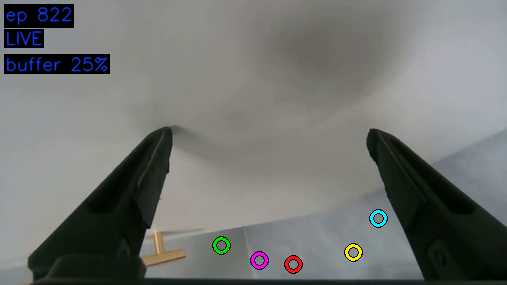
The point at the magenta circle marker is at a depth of 0.985 m.
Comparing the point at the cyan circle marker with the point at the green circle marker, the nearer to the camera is the point at the cyan circle marker.
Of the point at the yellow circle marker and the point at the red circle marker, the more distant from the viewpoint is the point at the red circle marker.
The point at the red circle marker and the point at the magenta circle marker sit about 0.154 m from each other.
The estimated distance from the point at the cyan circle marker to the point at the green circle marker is 0.518 m.
